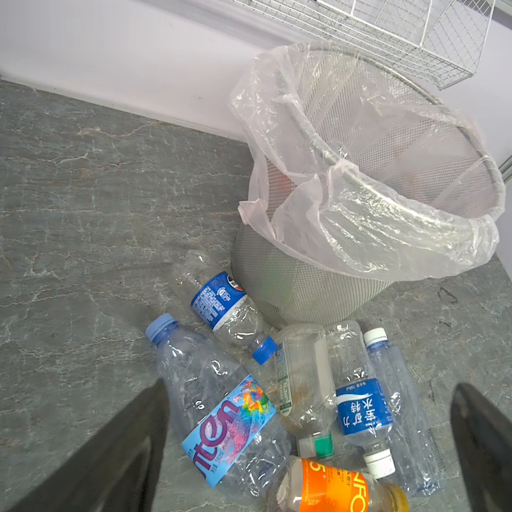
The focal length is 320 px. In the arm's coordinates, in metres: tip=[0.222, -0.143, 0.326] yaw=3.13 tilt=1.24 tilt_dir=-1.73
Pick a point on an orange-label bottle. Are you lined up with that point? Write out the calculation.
Orange-label bottle: at (335, 491)
Where the gripper would land if it went straight down: (164, 500)
Offset right in the picture ≈ 0.145 m
Offset up in the picture ≈ 0.004 m
Picture right, in the arm's axes = (cos(yaw), sin(yaw)) = (cos(3.13), sin(3.13)) = (-1.000, 0.012)
Picture up, in the arm's axes = (-sin(yaw), cos(yaw)) = (-0.012, -1.000)
Move = offset right × picture right + offset up × picture up = 0.145 × (-1.000, 0.012) + 0.004 × (-0.012, -1.000) = (-0.145, -0.002) m
Target = tip + move = (0.222, -0.143) + (-0.145, -0.002) = (0.077, -0.145) m
Distance to move = √((-0.145)² + (-0.002)²) = 0.145 m
Lined up (within 0.02 m)? 0.145 ≥ 0.02, so no
